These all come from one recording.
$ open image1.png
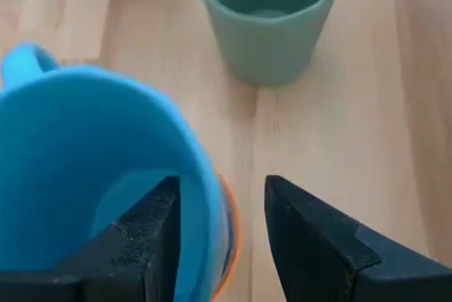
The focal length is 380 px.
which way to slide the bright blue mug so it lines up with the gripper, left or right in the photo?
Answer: Right
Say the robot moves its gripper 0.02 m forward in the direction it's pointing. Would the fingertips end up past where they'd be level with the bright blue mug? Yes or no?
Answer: No
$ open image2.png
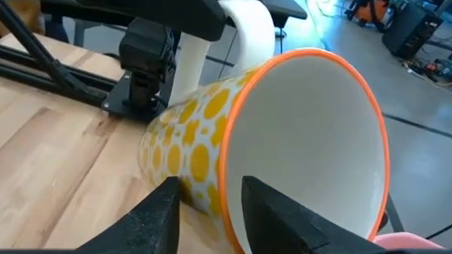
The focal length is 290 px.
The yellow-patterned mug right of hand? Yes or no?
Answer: Yes
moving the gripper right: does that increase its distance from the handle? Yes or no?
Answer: No
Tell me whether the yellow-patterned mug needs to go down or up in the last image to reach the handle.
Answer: Up
